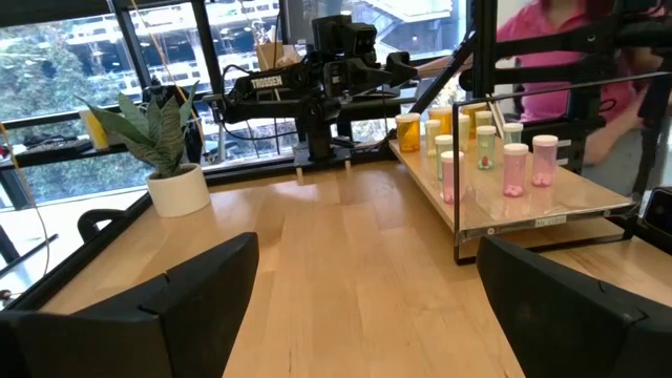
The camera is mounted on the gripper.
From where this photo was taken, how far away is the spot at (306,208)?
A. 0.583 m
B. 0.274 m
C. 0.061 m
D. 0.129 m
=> A
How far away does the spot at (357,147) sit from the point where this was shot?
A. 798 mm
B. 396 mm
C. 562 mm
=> A
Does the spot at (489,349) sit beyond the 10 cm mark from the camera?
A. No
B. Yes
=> B
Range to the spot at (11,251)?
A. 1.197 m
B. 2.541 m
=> B
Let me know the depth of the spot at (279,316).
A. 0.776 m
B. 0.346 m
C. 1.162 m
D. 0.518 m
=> B
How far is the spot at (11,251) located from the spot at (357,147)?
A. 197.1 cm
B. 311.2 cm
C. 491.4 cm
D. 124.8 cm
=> B
